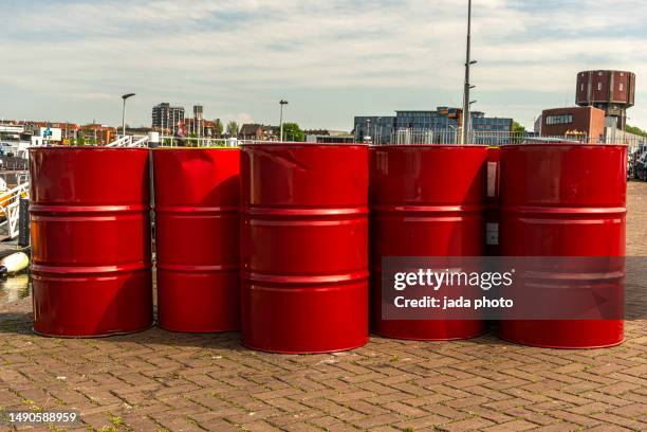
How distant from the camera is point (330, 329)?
6125 millimetres

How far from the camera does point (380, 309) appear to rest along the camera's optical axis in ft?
22.0

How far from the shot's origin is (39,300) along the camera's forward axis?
680 cm

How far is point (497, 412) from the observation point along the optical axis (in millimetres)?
4668

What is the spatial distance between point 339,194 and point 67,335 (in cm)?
278

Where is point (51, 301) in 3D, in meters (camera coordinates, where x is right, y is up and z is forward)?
(-2.44, -0.76, 6.71)

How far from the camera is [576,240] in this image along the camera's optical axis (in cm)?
622

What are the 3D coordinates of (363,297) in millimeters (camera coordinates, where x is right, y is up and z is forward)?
(336, -686, 6344)

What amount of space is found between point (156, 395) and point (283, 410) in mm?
920

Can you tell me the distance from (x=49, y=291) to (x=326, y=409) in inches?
128

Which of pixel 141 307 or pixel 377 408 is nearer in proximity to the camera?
pixel 377 408

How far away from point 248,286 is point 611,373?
9.55 ft

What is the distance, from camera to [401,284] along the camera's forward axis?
6.56 m

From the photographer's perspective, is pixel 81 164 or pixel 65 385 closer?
pixel 65 385

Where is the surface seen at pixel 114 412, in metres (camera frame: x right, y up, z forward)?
(-1.30, -1.22, 4.66)

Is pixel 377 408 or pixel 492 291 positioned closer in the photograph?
pixel 377 408

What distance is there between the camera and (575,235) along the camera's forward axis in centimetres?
621

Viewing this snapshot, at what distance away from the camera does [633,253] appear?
13148 millimetres

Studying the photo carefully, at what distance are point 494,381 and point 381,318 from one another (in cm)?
154

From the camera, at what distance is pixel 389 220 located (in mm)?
6551

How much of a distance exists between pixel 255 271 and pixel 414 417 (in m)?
2.09
